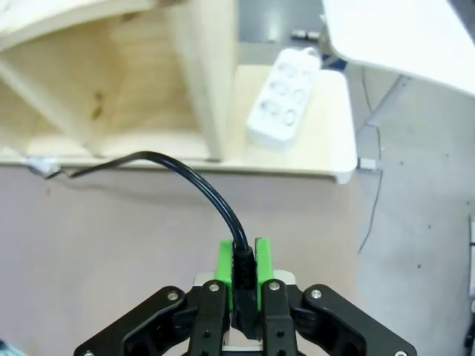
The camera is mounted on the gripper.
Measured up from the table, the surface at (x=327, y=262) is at 0 centimetres.
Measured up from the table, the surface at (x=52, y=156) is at 6 centimetres.
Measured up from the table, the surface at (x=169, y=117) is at 7 centimetres.
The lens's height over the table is 42 centimetres.
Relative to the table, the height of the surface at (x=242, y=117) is 5 centimetres.
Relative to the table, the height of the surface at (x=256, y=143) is 5 centimetres.
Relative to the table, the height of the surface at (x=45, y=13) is 34 centimetres.
